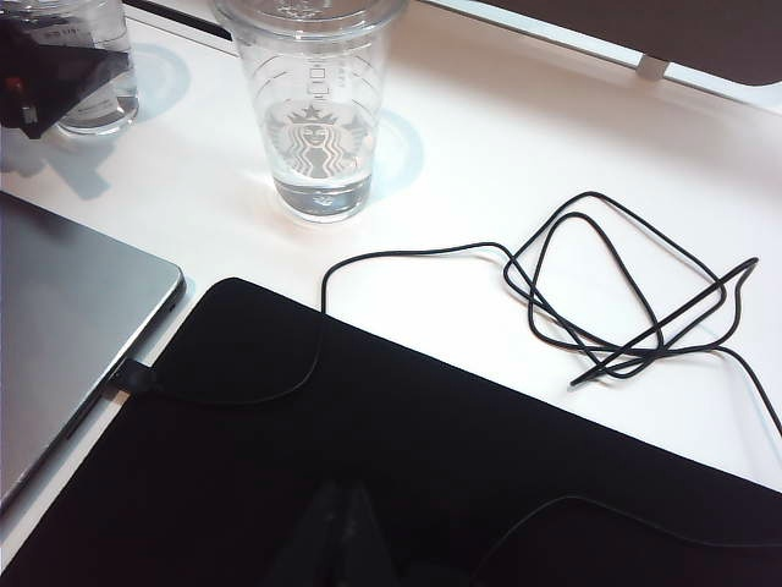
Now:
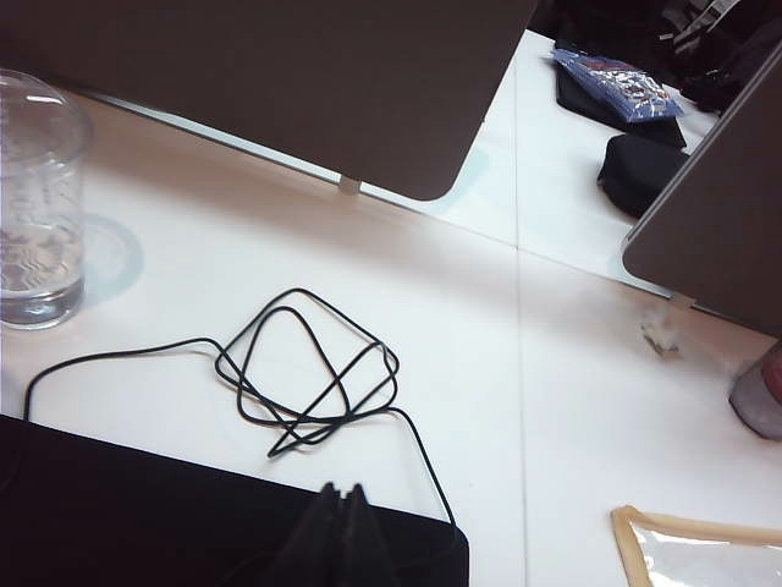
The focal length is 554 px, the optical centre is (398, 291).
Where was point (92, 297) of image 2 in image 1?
[377, 192]
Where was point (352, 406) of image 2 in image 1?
[666, 339]
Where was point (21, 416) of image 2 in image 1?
[318, 308]
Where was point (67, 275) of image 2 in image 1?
[362, 164]
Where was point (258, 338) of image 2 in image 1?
[549, 246]
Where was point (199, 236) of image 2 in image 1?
[478, 129]
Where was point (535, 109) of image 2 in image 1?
out of view
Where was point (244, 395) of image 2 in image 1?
[536, 311]
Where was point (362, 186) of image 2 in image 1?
[669, 70]
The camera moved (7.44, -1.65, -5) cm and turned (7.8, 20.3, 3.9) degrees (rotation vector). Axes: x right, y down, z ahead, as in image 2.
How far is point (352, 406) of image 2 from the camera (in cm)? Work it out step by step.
Match in image 1: (666, 339)
Lens distortion: small
With the camera's turn undone = (666, 339) rotated by (-7.8, -20.3, -3.9) degrees = (459, 398)
Parallax in x = 459 - 352 = 107 px
Pixels from centre = 459 - 398 = 61 px
Depth = (focal length * move right - pixels from centre * move ahead) / parallax = (554 * 7.44 - 61 * (-5)) / 107 = (4121.76 - (-305)) / 107 = 4426.76 / 107 = 41.4 cm
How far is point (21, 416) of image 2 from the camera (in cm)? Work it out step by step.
Match in image 1: (318, 308)
Lens distortion: small
With the camera's turn undone = (318, 308) rotated by (-7.8, -20.3, -3.9) degrees = (98, 406)
Parallax in x = 98 - 21 = 77 px
Pixels from centre = 98 - 398 = -300 px
Depth = (focal length * move right - pixels from centre * move ahead) / parallax = (554 * 7.44 - (-300) * (-5)) / 77 = (4121.76 - 1500) / 77 = 2621.76 / 77 = 34.0 cm
